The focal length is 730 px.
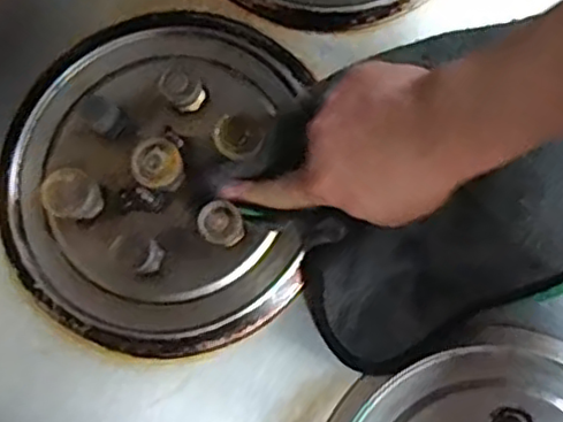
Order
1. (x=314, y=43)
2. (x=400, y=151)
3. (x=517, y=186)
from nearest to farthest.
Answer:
1. (x=400, y=151)
2. (x=517, y=186)
3. (x=314, y=43)

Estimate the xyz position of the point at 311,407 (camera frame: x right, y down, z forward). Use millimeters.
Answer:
(19, 119, 461)

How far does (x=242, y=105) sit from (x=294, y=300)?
0.136 meters

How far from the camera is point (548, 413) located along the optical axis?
44.9 centimetres

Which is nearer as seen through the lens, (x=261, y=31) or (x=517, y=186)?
(x=517, y=186)

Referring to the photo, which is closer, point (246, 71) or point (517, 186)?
point (517, 186)

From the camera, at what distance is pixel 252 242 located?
47.6 cm

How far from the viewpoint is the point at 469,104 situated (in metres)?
0.347

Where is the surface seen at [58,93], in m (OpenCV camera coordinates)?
(-0.152, -0.081, 0.505)

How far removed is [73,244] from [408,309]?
0.220 meters

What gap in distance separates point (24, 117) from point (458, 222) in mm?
299

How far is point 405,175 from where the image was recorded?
37.9cm

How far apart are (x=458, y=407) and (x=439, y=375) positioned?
2.2 cm

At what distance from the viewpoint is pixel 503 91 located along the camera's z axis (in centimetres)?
33.3

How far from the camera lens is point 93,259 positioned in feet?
1.600

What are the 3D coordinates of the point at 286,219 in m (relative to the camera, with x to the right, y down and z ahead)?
(0.003, 0.004, 0.467)

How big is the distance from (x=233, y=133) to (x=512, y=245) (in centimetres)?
18.9

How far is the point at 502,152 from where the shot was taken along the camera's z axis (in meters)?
0.346

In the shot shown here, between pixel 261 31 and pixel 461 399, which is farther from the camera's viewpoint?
pixel 261 31

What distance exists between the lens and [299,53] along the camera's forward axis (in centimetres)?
49.8

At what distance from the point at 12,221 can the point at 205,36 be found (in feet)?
0.577

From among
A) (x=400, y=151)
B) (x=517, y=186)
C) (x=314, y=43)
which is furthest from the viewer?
(x=314, y=43)

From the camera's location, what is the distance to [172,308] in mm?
479
